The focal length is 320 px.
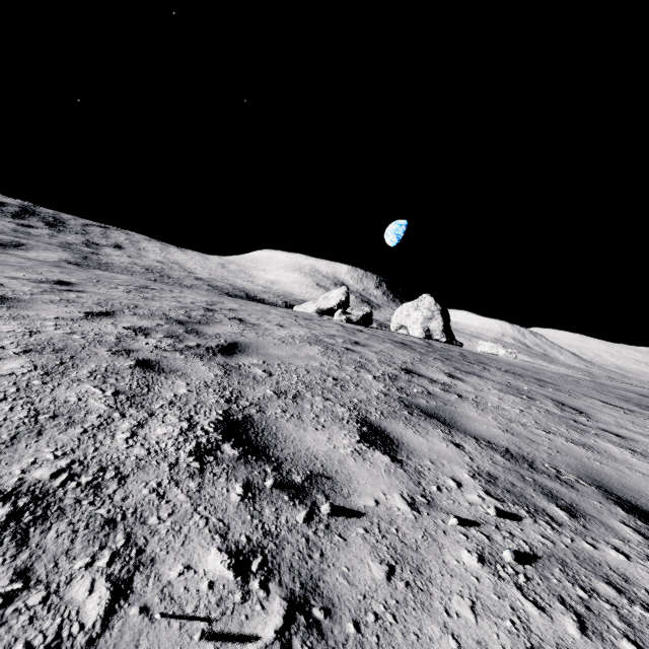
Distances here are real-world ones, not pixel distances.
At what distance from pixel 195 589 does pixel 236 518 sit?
1.06 feet

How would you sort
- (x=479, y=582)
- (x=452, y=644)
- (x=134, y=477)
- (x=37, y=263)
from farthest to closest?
(x=37, y=263)
(x=134, y=477)
(x=479, y=582)
(x=452, y=644)

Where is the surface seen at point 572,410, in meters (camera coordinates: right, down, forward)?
(4.13, 1.43, 5.41)

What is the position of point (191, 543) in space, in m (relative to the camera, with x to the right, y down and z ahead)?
(-0.48, 0.79, 1.17)

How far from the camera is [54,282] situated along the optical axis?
22.4 ft

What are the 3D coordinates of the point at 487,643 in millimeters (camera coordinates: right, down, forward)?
(528, 1035, 1053)

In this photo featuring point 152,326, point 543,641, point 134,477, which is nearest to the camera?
point 543,641

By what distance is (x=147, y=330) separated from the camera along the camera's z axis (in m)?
4.14

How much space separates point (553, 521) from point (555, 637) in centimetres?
91

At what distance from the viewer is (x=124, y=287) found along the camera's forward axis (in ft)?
31.2

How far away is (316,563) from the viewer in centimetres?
120

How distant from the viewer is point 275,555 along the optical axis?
1.20m

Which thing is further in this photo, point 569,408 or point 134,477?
point 569,408

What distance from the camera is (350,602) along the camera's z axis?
3.55 feet

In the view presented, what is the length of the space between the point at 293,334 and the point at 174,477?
5486 mm

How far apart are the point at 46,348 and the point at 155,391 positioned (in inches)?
45.9

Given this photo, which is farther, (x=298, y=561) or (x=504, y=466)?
(x=504, y=466)

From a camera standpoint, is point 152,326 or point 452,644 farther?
point 152,326

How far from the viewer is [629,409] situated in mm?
7309

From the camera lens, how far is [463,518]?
169 cm

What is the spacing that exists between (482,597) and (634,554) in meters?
1.22

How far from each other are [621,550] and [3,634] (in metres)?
2.62

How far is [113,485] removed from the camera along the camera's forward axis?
135cm
